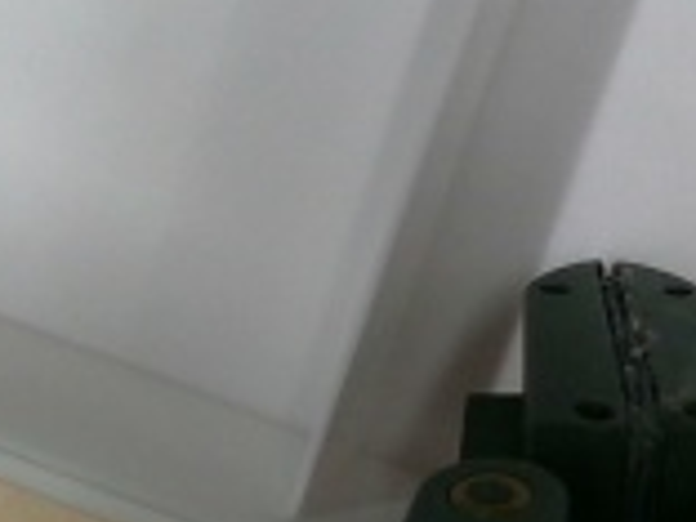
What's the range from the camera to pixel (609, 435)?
It's about 7.8 cm away.

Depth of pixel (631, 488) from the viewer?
The camera is 7.8 cm from pixel (631, 488).

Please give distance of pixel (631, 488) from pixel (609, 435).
Estimated: 0.5 cm.

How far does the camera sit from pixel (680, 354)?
8.8 cm.

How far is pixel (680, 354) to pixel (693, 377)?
It comes to 0.5 cm.

